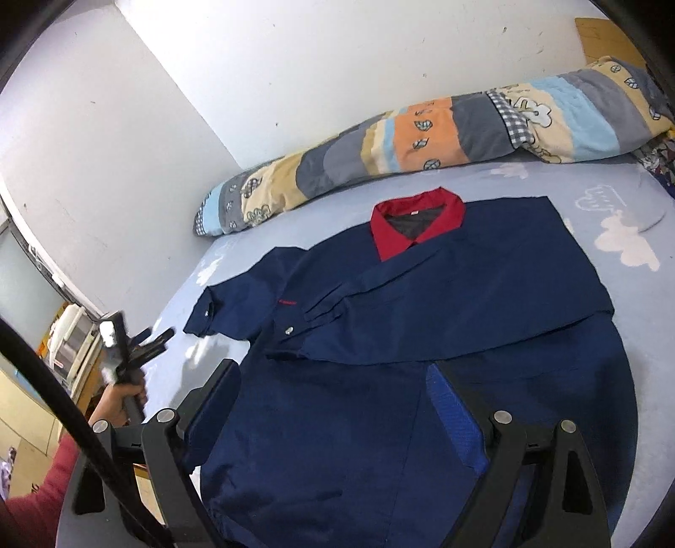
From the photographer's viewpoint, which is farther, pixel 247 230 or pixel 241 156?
pixel 241 156

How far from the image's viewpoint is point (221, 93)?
978mm

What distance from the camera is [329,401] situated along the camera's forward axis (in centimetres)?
29.3

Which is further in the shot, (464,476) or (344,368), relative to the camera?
(344,368)

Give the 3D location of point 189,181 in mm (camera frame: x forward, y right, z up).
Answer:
(1063, -717, 543)

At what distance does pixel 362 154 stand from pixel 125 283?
0.984 meters

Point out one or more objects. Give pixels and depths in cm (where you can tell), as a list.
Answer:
- bed [590, 235]
- jacket [422, 337]: 29.0 cm

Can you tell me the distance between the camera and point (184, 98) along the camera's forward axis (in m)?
0.986

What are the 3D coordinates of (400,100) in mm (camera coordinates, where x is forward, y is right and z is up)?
(862, 287, 815)

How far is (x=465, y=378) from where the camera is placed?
0.758ft

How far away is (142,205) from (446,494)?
1.293m

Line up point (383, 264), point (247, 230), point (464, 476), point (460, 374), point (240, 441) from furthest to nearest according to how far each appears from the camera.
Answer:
point (247, 230), point (383, 264), point (240, 441), point (460, 374), point (464, 476)

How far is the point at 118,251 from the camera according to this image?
2.516 ft

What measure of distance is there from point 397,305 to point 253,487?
315 mm

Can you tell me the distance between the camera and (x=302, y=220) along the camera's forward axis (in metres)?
0.728

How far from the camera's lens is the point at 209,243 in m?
1.147

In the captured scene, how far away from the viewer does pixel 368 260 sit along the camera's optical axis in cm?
43.0

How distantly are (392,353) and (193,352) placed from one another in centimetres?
49.8
